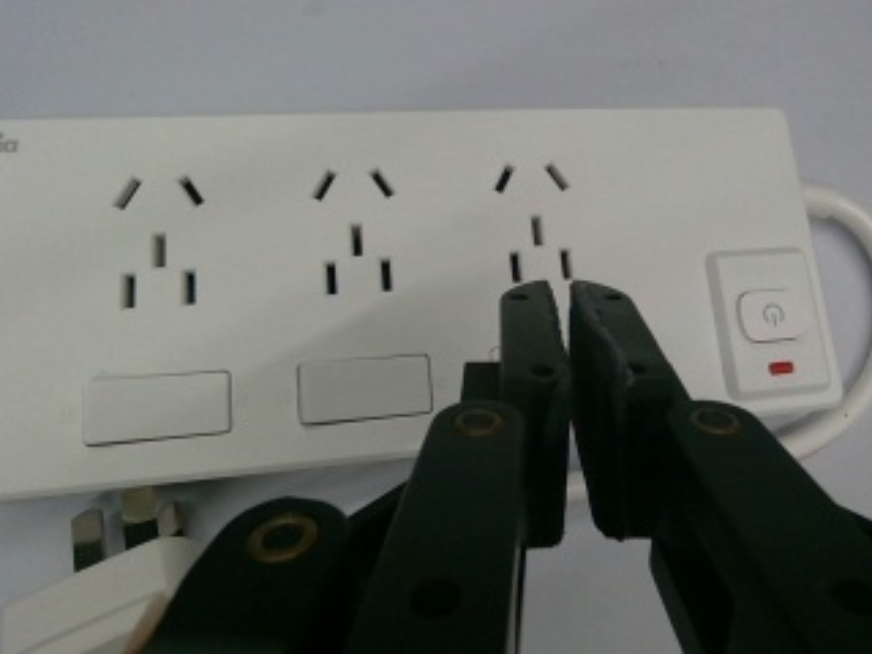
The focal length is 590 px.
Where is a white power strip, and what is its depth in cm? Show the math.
Pixel: (224, 279)
Opposite edges: (386, 116), (392, 457)
Size in pixels = √((392 - 386)² + (457 - 116)²) = 341 px
Physical size ≈ 8.2 cm
Depth = focal length × physical size / size in pixels = 590 × 8.2 / 341 = 14.2 cm
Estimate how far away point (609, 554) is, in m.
0.155
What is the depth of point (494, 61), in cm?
17.7
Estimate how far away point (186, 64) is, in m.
0.166
